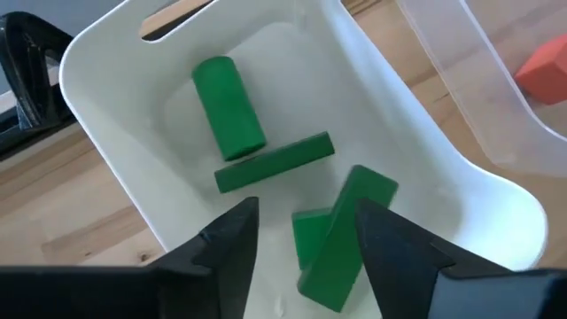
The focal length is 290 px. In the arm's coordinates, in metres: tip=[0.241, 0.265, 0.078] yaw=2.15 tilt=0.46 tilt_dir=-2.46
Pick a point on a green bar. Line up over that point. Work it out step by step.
Green bar: pixel (345, 234)
Going straight down, the gripper lands at: (307, 203)
Gap right in the picture ≈ 0.019 m
Gap up in the picture ≈ -0.013 m
Picture right, in the arm's axes = (cos(yaw), sin(yaw)) = (cos(2.15), sin(2.15)) = (-0.547, 0.837)
Picture up, in the arm's axes = (-sin(yaw), cos(yaw)) = (-0.837, -0.547)
Move = gap right * picture right + gap up * picture up = 0.019 * (-0.547, 0.837) + (-0.013) * (-0.837, -0.547) = (0.000, 0.023) m
New position = tip + move = (0.241, 0.265) + (0.000, 0.023) = (0.241, 0.288) m
Distance to move = sqrt(0.000^2 + 0.023^2) = 0.023 m
Lined up already (within 0.02 m)? 0.023 >= 0.02, so no
